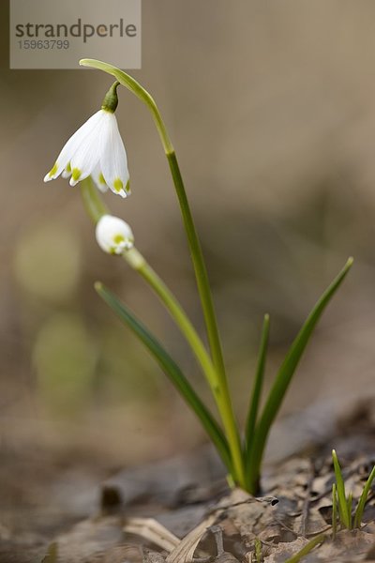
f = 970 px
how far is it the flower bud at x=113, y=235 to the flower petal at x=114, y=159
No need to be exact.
2 centimeters

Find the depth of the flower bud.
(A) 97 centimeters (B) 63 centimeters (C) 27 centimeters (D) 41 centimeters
(C)

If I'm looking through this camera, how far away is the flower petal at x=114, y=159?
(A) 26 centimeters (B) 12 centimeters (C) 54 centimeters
(A)

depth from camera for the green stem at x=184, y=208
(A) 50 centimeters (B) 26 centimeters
(B)

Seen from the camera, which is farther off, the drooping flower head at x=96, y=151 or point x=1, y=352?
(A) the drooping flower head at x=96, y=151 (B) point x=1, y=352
(B)

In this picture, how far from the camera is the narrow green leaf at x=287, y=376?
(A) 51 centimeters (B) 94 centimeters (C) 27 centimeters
(C)

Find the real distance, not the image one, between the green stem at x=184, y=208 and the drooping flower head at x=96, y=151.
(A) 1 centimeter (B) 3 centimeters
(B)

